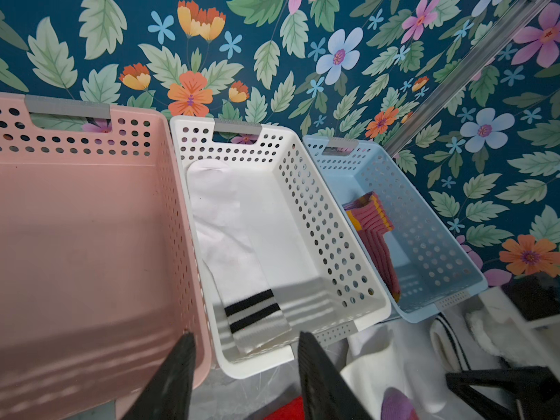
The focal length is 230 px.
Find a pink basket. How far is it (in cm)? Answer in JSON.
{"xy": [64, 298], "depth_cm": 23.0}
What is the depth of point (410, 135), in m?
0.646
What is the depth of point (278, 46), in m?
0.362
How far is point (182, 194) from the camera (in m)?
0.249
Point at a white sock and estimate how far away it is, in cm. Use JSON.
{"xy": [256, 320], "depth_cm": 28.2}
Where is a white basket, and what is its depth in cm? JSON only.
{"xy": [323, 280], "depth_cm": 35.0}
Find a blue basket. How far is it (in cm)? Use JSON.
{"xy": [440, 277], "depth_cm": 40.4}
